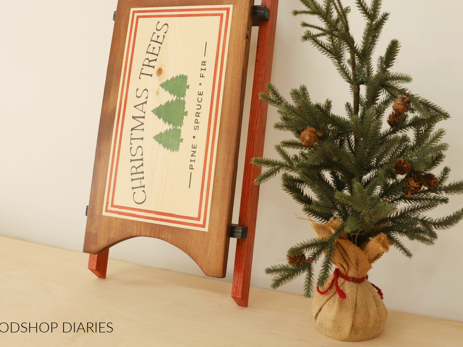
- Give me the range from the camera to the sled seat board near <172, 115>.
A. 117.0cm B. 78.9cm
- A
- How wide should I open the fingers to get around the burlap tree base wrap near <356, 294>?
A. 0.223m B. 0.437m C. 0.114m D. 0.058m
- C
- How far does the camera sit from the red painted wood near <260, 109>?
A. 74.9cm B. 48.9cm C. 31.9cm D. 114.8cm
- D
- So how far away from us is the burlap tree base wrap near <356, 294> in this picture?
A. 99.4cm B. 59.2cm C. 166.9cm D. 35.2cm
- A
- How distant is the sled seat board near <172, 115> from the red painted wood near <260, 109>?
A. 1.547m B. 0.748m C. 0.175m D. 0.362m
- C
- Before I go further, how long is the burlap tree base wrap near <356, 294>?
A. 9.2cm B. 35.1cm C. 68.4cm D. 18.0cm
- D
